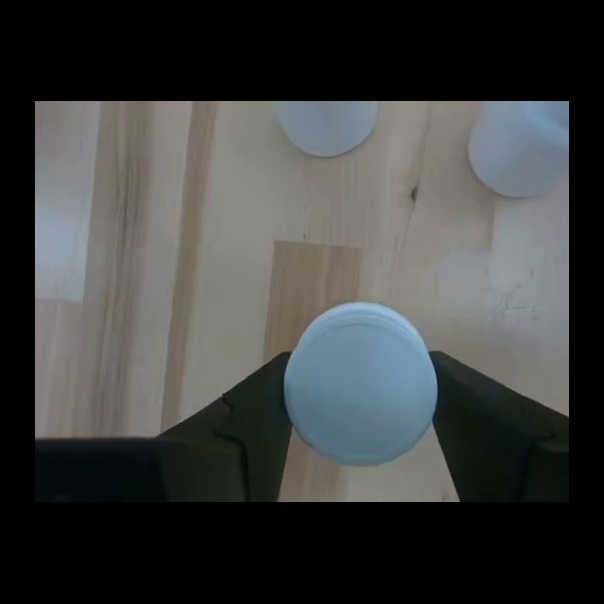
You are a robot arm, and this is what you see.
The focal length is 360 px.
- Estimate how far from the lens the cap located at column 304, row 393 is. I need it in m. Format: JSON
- {"answer_m": 0.083}
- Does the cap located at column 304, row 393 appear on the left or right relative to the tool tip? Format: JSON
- {"answer": "left"}
